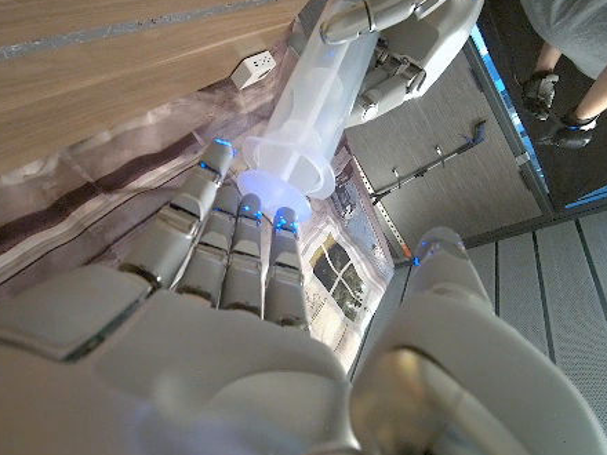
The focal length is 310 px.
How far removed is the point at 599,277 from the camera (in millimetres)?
1582

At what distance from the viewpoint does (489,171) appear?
1.99 meters

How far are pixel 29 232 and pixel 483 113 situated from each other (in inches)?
81.96

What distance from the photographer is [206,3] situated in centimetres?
49.4

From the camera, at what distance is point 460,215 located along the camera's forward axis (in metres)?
2.18

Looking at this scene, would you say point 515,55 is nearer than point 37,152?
No

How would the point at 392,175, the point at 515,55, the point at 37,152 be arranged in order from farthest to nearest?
the point at 392,175 → the point at 515,55 → the point at 37,152

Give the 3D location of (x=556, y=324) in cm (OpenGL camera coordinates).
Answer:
(113.3, -41.0, -149.8)

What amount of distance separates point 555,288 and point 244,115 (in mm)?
1707

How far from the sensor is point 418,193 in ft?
7.25

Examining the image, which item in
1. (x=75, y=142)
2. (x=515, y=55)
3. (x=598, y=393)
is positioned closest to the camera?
(x=75, y=142)

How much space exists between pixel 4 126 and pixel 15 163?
10.9 cm

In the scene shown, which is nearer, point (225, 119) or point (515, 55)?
point (225, 119)

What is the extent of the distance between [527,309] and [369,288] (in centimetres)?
104.9

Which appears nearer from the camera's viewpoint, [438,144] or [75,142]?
[75,142]

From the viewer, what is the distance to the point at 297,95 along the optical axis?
0.687 feet

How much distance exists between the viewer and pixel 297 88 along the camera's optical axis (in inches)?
8.35

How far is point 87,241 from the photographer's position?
481 mm

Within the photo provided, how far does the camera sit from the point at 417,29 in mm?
283

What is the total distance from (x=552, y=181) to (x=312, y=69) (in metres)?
2.21

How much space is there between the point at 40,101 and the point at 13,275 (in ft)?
0.76

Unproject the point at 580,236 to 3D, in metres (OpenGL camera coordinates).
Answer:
(1.484, -0.049, -1.824)

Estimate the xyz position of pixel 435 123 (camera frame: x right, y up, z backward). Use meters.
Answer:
(0.776, 0.574, -1.950)
